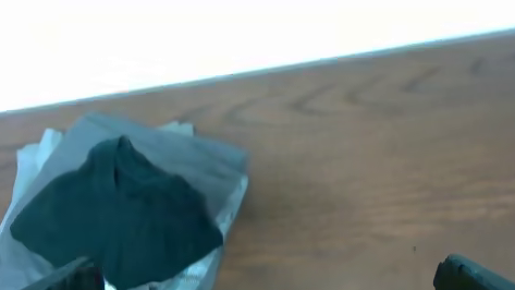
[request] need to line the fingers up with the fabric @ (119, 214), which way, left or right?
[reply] Left
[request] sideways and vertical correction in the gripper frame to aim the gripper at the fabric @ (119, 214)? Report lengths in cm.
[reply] Left: 16 cm, down: 15 cm
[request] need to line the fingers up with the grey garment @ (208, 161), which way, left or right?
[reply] Left
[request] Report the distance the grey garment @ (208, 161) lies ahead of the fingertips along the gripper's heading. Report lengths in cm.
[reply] 34 cm
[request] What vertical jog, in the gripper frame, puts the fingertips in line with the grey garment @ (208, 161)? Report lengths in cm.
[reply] Down: 15 cm
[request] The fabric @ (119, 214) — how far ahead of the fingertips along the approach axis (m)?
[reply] 0.23 m
